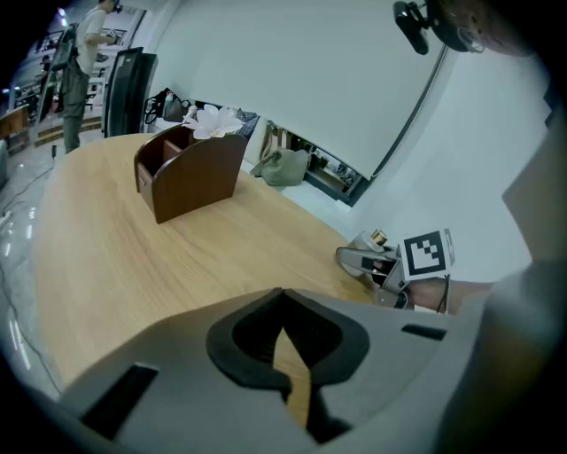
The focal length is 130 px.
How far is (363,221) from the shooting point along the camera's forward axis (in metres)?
0.58

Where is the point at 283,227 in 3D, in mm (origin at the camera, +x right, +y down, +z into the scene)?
(2, 4, 274)

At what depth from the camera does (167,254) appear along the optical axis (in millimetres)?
130

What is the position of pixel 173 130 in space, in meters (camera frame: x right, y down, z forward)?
(-0.181, -0.156, 0.156)

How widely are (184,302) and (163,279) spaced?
3.5 cm

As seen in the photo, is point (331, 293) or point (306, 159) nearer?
point (331, 293)

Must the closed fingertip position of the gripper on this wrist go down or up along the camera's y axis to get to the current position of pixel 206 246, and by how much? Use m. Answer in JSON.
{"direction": "up", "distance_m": 0.025}

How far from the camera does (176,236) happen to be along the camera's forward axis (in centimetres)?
15.2

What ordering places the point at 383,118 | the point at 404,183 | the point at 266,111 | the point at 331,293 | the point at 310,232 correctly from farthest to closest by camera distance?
the point at 266,111 → the point at 383,118 → the point at 404,183 → the point at 310,232 → the point at 331,293

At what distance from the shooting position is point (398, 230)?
0.53 meters

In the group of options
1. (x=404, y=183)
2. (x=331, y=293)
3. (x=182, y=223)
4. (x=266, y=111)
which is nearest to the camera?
(x=182, y=223)

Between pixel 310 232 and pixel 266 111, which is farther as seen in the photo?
pixel 266 111

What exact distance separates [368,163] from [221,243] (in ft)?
2.69

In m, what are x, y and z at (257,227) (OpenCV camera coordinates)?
(-0.047, 0.004, 0.239)

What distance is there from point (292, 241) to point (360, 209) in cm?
58.8

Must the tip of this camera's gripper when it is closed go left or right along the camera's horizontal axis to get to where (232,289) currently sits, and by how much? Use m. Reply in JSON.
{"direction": "left", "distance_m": 0.066}

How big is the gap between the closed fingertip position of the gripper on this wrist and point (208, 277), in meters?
0.10

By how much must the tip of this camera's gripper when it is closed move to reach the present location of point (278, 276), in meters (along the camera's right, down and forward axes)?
(-0.014, 0.019, 0.073)

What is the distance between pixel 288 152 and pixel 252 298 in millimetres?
633

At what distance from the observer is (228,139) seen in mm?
169

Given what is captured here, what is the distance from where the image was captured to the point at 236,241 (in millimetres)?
195

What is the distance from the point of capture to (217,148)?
0.16 meters

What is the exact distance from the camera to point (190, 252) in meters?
0.15

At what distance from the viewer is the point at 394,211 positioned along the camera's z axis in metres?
0.51

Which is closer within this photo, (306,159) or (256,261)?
(256,261)

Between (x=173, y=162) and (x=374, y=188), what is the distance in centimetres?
80.2

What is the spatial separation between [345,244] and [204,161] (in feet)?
1.19
